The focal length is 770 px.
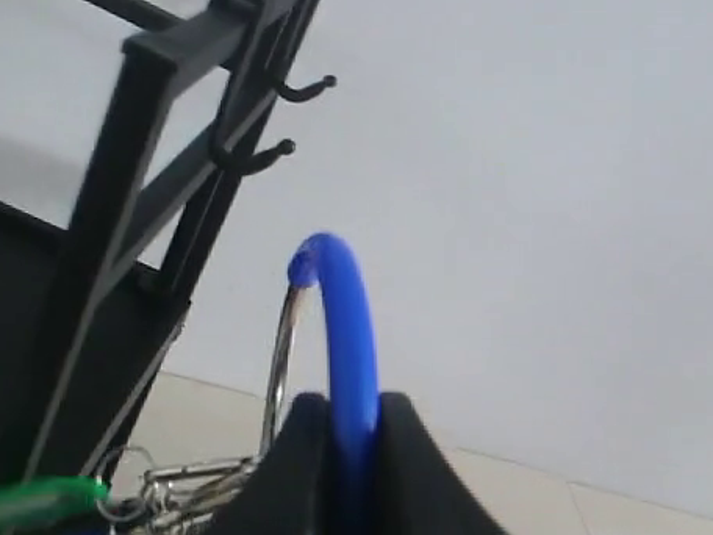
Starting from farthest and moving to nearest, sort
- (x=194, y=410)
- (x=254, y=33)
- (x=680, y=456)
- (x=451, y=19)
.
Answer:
(x=680, y=456) > (x=194, y=410) > (x=451, y=19) > (x=254, y=33)

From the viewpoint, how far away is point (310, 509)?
8.3cm

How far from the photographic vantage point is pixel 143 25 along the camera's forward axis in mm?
357

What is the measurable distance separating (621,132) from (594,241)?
0.093 meters

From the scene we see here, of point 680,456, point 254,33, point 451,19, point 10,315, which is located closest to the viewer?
point 254,33

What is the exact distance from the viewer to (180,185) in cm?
24.2

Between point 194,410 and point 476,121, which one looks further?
point 194,410

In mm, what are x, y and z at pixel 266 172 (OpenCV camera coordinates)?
(-65, -69, 557)

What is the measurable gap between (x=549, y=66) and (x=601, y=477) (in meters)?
0.430

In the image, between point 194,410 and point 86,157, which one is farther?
point 194,410

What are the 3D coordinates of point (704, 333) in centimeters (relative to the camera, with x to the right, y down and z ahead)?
(29.8, 5.7, 66.8)

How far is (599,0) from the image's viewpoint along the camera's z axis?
0.501m

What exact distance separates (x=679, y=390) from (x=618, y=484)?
0.416 feet

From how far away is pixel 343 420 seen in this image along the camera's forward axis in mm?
103

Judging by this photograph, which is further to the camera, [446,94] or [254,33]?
[446,94]

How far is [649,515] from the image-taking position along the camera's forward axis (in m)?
0.770

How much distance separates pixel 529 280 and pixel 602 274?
6.0 cm

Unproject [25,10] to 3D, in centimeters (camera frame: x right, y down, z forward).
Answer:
(-20.6, -16.0, 47.8)

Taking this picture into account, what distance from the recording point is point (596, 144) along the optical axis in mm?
560

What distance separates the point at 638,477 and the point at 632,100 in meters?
0.402

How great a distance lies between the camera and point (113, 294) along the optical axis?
0.415 meters

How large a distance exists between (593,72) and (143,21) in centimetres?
31.5

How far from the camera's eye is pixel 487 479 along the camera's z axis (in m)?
0.715
